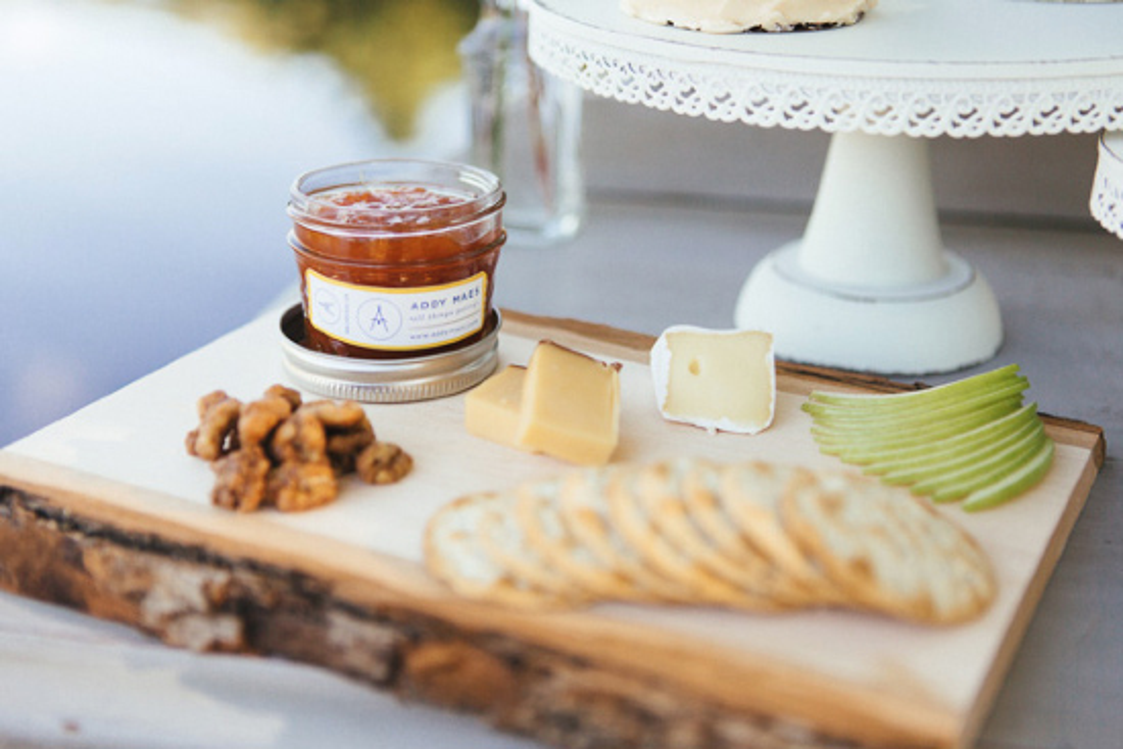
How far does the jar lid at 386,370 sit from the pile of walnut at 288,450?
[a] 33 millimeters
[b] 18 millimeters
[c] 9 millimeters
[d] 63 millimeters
d
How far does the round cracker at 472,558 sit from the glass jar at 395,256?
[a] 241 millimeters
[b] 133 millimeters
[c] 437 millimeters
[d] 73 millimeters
b
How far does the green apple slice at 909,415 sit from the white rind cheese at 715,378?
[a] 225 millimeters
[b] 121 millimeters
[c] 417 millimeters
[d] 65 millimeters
d
